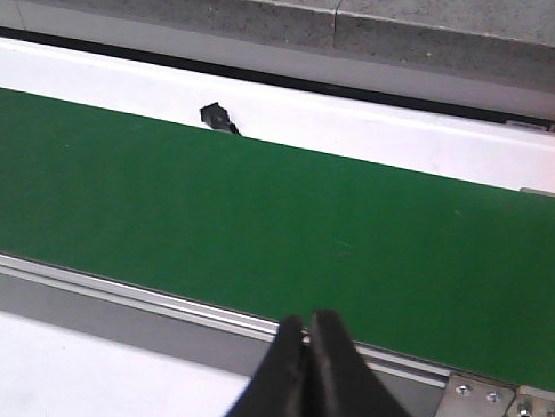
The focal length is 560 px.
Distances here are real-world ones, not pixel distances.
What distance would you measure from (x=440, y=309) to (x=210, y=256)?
0.138 metres

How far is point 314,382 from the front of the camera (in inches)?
3.43

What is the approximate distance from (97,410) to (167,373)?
0.148ft

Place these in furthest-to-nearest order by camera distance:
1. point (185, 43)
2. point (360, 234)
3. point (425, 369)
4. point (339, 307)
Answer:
point (185, 43) → point (360, 234) → point (339, 307) → point (425, 369)

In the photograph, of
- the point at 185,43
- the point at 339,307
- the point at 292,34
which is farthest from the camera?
the point at 185,43

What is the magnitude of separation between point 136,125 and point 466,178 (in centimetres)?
28.3

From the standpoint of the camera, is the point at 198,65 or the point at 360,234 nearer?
the point at 360,234

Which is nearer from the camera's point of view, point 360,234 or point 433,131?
point 360,234

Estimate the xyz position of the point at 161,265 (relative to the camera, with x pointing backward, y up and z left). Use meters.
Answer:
(-0.337, -0.034, 0.068)

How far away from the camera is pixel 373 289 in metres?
0.324

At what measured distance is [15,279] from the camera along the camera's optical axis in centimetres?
36.0

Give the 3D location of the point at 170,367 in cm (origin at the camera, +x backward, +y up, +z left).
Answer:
(-36.9, -10.2, 6.9)

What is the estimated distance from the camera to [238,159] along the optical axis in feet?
1.321

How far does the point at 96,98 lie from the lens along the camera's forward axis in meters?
0.581

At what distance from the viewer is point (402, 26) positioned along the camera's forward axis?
1.629 feet

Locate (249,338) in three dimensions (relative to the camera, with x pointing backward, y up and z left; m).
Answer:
(-0.325, -0.075, 0.016)

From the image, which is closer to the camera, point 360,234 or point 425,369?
point 425,369

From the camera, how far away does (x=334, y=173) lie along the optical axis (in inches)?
15.41

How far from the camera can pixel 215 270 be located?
0.335 meters

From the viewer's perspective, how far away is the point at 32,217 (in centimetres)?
36.6

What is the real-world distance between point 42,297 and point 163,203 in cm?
9.6

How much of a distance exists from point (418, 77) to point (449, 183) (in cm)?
19.5

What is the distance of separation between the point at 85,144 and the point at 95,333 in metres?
0.135
